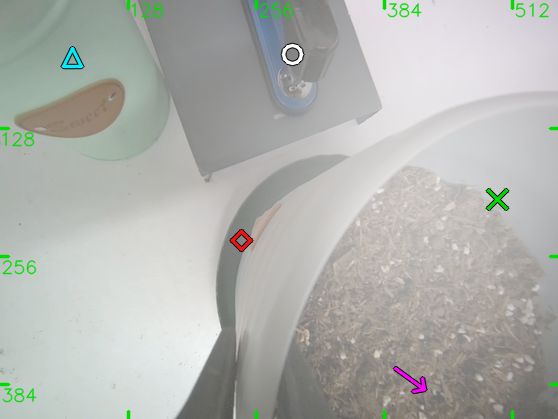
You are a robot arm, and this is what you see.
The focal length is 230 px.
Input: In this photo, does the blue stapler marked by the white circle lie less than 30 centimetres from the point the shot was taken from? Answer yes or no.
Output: yes
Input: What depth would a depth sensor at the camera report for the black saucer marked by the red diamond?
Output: roughly 21.8 centimetres
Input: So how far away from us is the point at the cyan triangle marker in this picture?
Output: roughly 9.5 centimetres
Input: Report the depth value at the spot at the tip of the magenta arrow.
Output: roughly 14.9 centimetres
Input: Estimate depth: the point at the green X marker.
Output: roughly 15.4 centimetres
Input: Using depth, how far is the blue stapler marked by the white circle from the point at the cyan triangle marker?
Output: roughly 12.2 centimetres
